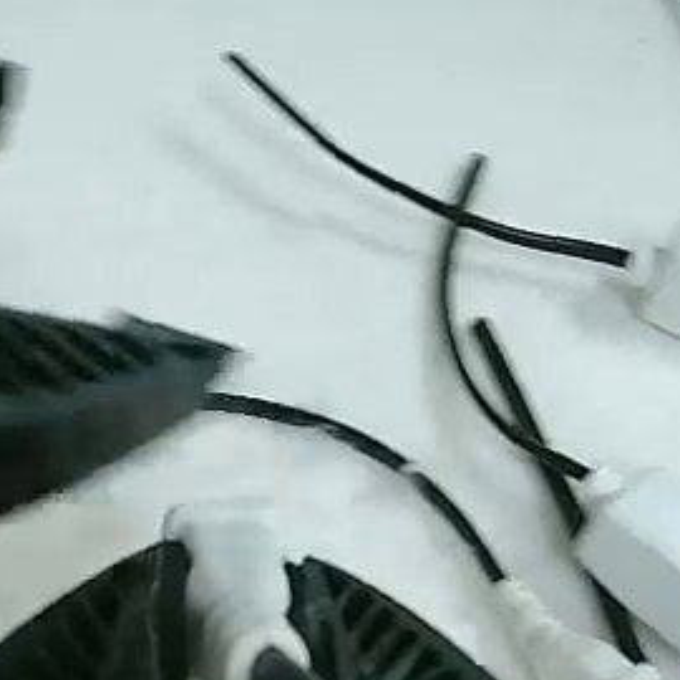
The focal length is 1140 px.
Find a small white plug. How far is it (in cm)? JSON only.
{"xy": [238, 593], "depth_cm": 12.6}
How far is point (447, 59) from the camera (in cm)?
38.0
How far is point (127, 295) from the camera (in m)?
0.320
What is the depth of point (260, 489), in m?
0.280
